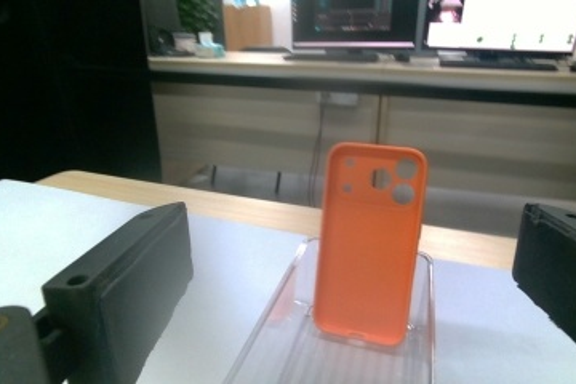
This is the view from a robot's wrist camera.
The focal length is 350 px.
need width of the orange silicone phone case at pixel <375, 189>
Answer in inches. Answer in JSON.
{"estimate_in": 2.9}

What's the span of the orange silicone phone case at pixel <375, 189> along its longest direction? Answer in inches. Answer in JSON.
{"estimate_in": 6.0}

